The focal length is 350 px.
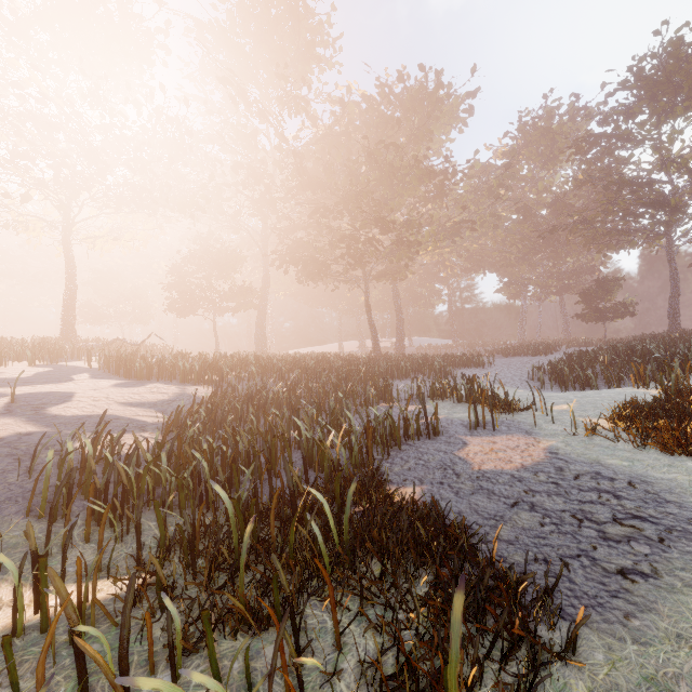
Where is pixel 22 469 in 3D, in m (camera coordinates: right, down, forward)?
(-6.32, 2.42, 6.75)

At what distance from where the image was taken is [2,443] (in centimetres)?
771

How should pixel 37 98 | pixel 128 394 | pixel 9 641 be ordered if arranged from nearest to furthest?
pixel 9 641 < pixel 128 394 < pixel 37 98

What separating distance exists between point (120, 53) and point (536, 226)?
5039 cm

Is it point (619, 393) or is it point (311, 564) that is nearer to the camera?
point (311, 564)

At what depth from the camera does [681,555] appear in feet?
12.0

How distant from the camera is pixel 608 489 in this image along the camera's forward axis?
5270 millimetres

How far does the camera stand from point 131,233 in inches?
1265

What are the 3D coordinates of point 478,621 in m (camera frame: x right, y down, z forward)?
(1.13, 2.35, 2.96)

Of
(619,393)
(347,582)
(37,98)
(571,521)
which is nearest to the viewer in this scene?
(347,582)

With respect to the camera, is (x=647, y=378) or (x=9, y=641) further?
(x=647, y=378)

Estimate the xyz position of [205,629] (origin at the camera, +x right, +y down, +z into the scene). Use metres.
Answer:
(-1.07, 2.16, 2.64)

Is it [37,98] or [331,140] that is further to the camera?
[331,140]

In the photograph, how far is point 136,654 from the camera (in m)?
3.14

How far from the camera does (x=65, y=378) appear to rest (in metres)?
15.4

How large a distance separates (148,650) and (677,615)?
14.6 feet

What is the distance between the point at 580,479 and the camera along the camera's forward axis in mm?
5711

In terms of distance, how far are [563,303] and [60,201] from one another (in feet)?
215

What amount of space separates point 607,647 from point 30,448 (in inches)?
410

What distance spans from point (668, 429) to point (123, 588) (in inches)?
391

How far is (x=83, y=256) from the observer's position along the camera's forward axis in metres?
53.5

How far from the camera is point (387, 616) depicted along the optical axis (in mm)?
3275

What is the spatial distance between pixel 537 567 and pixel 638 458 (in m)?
4.15
